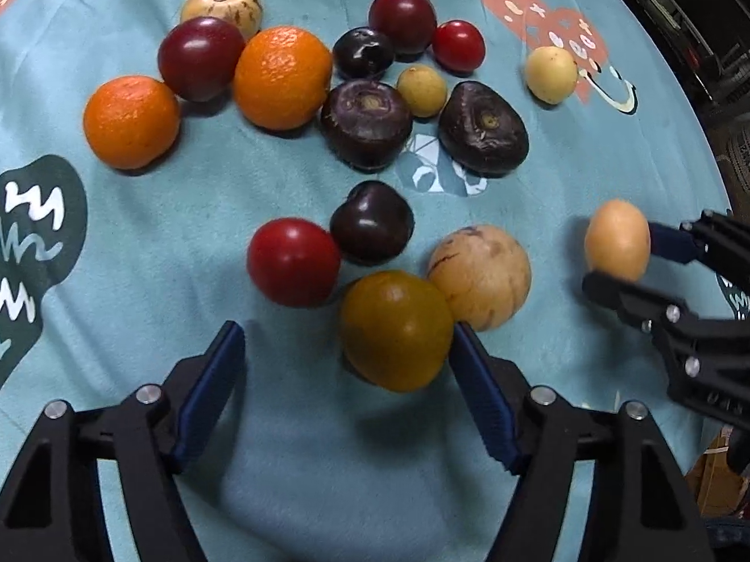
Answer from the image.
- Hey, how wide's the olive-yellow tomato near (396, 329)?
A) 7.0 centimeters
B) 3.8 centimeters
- B)
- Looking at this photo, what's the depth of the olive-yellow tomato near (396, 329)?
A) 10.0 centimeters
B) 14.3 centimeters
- A)
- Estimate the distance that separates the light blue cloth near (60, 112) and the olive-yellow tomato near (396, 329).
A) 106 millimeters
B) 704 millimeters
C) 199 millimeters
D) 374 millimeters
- C)
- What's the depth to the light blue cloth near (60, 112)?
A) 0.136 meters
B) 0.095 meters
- A)
